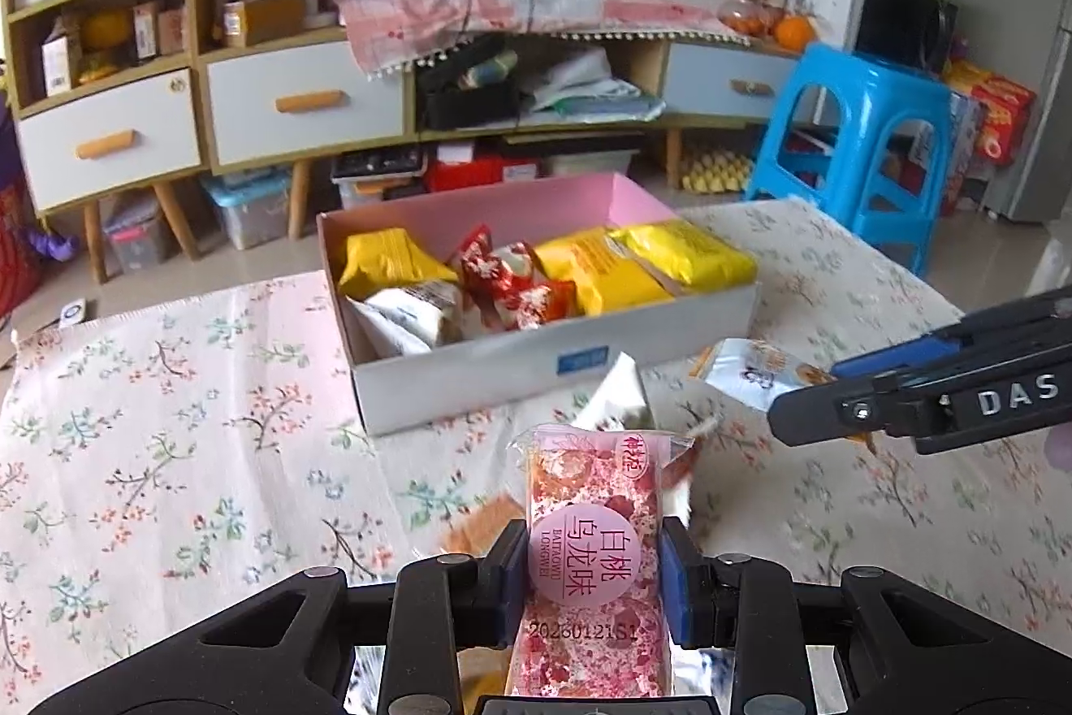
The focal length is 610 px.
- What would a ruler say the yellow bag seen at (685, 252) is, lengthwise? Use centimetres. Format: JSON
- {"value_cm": 7.7}
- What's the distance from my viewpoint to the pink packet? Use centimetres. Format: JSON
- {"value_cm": 12.8}
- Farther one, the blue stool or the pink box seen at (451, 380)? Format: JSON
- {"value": "blue stool"}
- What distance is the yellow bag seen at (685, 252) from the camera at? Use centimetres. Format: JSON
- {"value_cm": 35.3}
